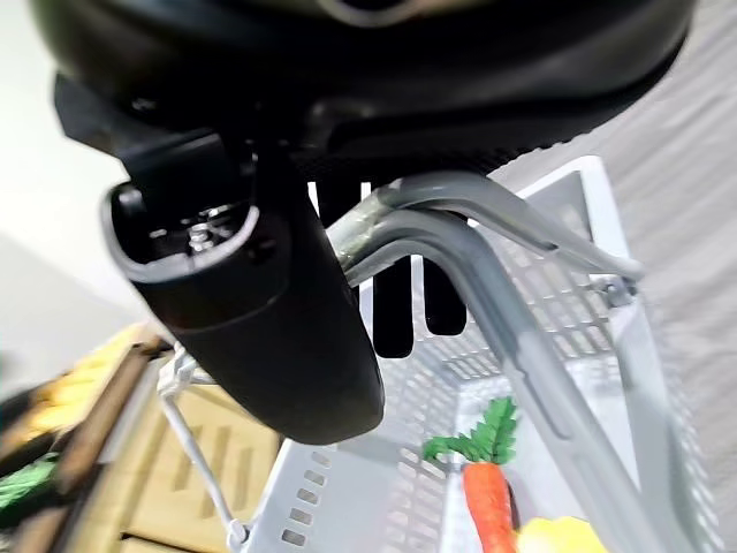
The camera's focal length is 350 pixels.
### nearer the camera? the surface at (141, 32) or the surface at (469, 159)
That's the surface at (141, 32).

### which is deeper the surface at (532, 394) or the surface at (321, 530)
The surface at (321, 530).

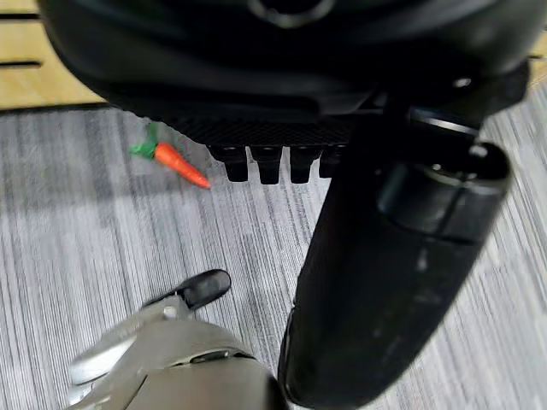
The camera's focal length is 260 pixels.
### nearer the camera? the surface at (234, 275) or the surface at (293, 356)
That's the surface at (293, 356).

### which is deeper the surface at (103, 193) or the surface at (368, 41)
The surface at (103, 193).

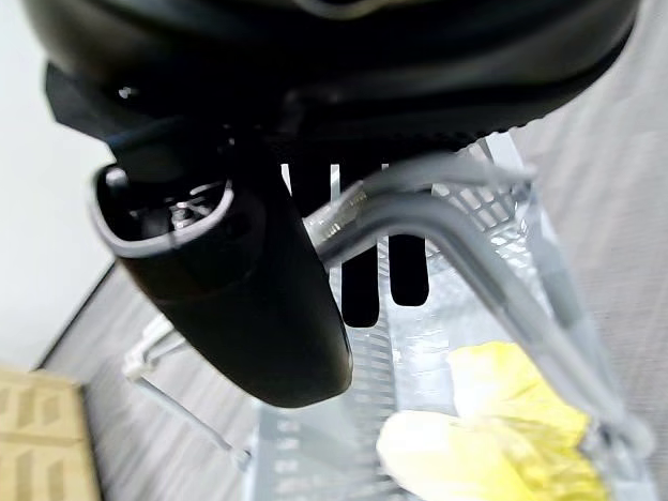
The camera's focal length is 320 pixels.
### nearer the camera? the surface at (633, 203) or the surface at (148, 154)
That's the surface at (148, 154).

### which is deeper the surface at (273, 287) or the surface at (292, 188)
The surface at (292, 188).

